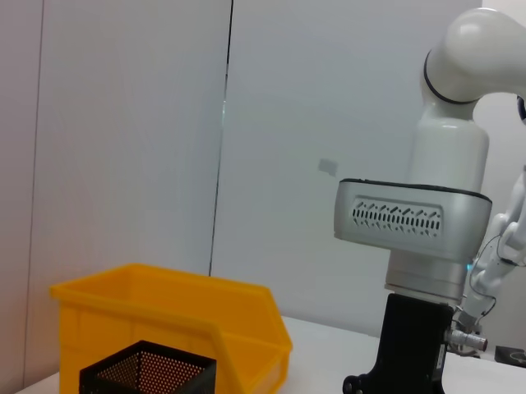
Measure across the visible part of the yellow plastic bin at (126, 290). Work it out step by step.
Physical size ≈ 23.3 cm
Opposite edges: (60, 329), (285, 329)
Size in pixels = 285 - 60 = 225 px
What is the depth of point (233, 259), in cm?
88.8
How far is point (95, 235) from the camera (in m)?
0.62
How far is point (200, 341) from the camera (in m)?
0.44
